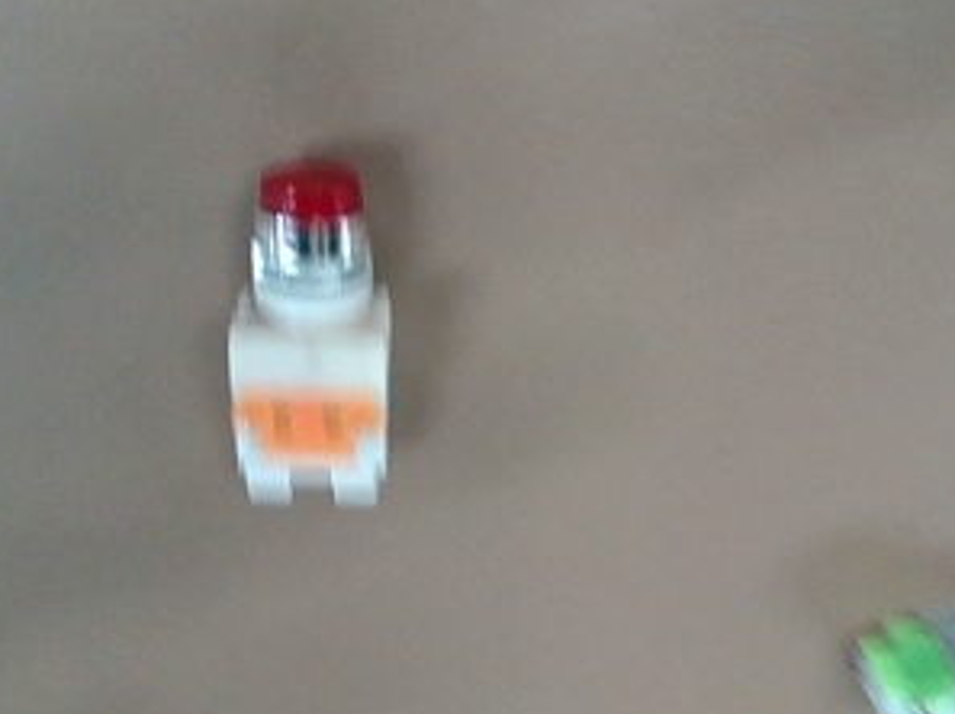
Q1. What's the grasp width for the red button, in cm?
A1. Around 3.7 centimeters, I'd say.

Q2. what depth is the red button at
Answer in cm.
A2. The depth is 28.7 centimeters.

Q3. wondering how long the red button is
Answer in cm.
A3. 8.0 centimeters or so.

